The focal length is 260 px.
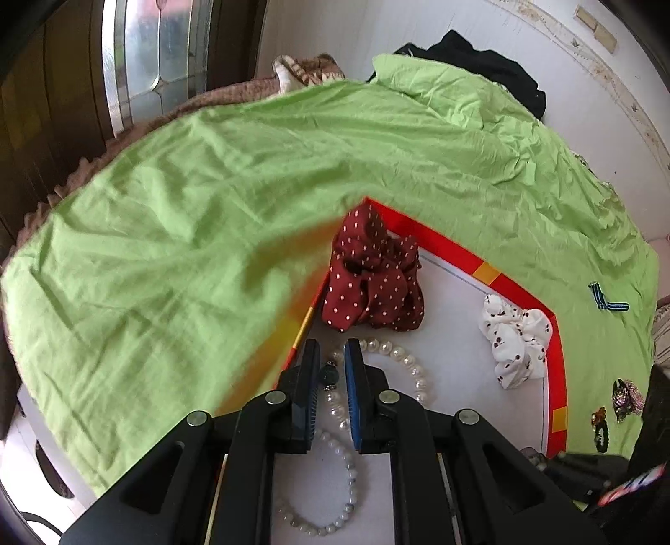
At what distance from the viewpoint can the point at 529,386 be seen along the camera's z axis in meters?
0.181

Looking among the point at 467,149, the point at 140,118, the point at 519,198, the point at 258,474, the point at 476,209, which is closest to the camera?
the point at 258,474

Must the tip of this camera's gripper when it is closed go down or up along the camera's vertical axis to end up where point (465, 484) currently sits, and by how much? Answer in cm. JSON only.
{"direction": "down", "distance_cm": 1.8}

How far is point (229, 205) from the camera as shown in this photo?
0.593ft

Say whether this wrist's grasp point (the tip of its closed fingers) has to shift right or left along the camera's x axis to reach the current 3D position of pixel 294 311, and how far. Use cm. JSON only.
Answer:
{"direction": "left", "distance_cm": 2.3}

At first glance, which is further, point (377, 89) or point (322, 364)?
point (377, 89)

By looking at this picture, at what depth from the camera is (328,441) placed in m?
0.123

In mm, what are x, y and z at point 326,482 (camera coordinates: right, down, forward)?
(-4, 111, 110)

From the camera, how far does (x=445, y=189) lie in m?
0.311

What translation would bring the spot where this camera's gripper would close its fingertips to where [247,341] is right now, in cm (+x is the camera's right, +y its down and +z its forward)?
(-4.8, 0.0, 0.6)

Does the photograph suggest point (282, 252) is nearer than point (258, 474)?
No

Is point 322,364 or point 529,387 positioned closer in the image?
point 322,364

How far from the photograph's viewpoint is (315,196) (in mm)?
216

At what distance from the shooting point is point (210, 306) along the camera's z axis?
145 millimetres

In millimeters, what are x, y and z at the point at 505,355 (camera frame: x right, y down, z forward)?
(127, 55, 153)

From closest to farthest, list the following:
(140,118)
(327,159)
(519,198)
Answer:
(327,159), (519,198), (140,118)

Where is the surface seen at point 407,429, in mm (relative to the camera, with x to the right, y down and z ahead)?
(21, 42, 62)

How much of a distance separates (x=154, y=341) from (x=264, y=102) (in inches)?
13.75

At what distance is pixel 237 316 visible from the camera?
0.475ft

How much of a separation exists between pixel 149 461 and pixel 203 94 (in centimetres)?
51.8

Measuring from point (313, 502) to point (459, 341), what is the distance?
15.7cm

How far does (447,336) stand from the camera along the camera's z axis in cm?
18.4

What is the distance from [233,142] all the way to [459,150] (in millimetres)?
358

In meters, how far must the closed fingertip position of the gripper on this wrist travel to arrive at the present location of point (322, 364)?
0.021

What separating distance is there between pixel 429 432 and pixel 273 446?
1.82 inches

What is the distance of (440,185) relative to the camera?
30.9cm

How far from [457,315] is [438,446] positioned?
0.510 feet
